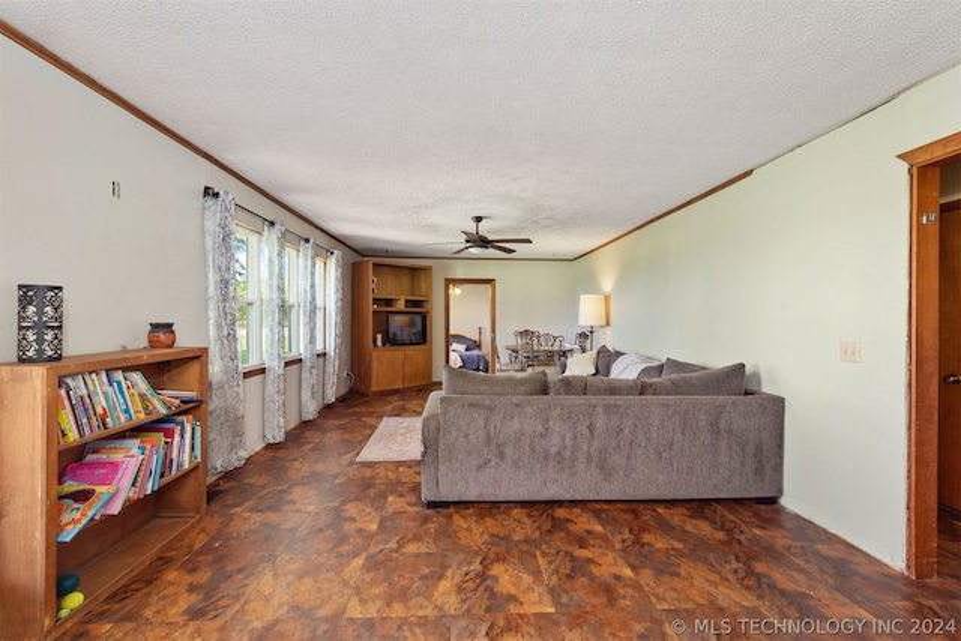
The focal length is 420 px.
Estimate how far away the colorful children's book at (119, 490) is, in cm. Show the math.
Edge pixels: (112, 453), (112, 515)
True span ≈ 28.5 cm
Apparent span = 515 - 453 = 62 px
Distance = focal length * true span / apparent span = 420 * 28.5 / 62 = 193.1 cm
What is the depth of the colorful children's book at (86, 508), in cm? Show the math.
Edge pixels: (69, 481), (69, 542)
True span ≈ 25.6 cm
Apparent span = 542 - 481 = 61 px
Distance = focal length * true span / apparent span = 420 * 25.6 / 61 = 176.3 cm
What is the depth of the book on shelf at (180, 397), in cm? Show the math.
Edge pixels: (159, 395), (204, 399)
True span ≈ 26.6 cm
Apparent span = sqrt((204 - 159)^2 + (399 - 395)^2) = 45 px
Distance = focal length * true span / apparent span = 420 * 26.6 / 45 = 248.3 cm
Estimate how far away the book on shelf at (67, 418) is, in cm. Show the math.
Edge pixels: (61, 386), (70, 441)
True span ≈ 22.7 cm
Apparent span = sqrt((70 - 61)^2 + (441 - 386)^2) = 56 px
Distance = focal length * true span / apparent span = 420 * 22.7 / 56 = 170.2 cm
